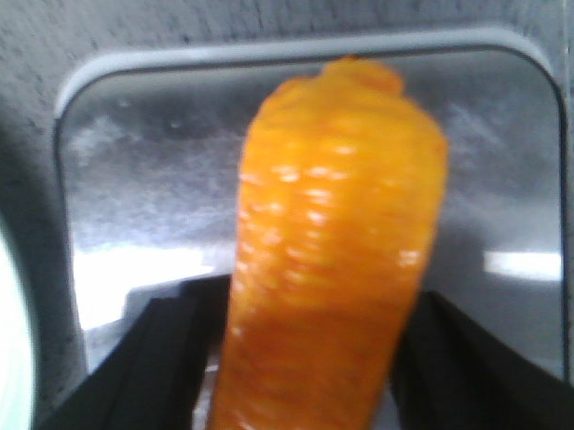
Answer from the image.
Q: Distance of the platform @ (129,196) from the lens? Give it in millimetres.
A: Looks like 125 mm.
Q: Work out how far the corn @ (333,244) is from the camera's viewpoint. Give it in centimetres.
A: 9.0 cm.
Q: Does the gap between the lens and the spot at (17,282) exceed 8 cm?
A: Yes
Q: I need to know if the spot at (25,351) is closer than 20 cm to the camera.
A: Yes
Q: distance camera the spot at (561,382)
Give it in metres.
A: Roughly 0.075 m.
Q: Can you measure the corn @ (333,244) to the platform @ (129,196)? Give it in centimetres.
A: Approximately 6.3 cm.
